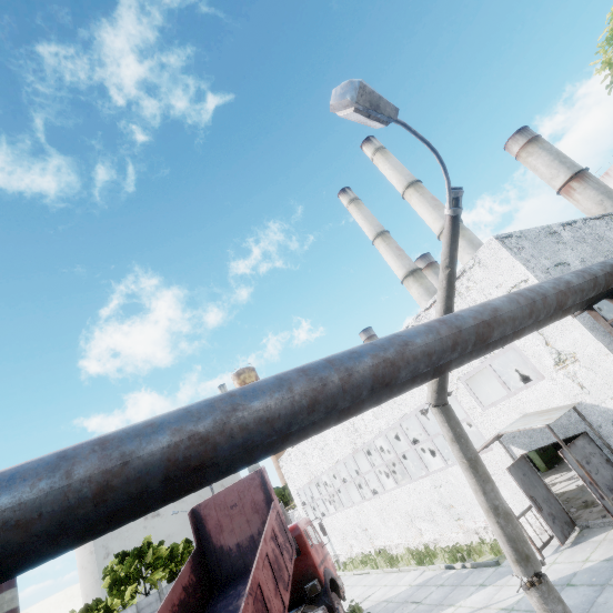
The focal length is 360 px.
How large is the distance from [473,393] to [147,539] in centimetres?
5907

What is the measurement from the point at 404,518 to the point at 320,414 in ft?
57.9

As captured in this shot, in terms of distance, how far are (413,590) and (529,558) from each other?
9.33 meters

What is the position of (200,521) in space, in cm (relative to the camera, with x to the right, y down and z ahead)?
(-379, 759, 1263)

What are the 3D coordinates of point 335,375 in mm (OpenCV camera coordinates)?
(296, 719, 3737)

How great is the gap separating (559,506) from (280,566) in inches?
337

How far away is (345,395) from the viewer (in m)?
3.75

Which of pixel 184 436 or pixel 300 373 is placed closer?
pixel 184 436

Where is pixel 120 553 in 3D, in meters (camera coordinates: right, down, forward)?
(-26.73, 35.30, 50.67)

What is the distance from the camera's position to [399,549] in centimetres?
1887

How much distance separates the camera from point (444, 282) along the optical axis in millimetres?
6355

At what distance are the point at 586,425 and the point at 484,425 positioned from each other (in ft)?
10.5

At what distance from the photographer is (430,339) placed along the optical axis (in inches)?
177

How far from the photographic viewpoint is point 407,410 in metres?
16.1

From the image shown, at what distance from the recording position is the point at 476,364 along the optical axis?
499 inches

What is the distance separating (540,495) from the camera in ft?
36.9

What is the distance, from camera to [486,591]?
34.5 feet

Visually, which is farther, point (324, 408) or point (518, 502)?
point (518, 502)

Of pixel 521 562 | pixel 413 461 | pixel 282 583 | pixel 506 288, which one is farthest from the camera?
pixel 413 461

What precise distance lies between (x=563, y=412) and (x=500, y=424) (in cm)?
284

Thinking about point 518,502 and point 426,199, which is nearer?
point 518,502

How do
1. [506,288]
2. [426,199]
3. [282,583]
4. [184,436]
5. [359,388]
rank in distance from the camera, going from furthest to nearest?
[426,199]
[506,288]
[282,583]
[359,388]
[184,436]

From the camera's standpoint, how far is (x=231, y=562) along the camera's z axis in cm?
1186
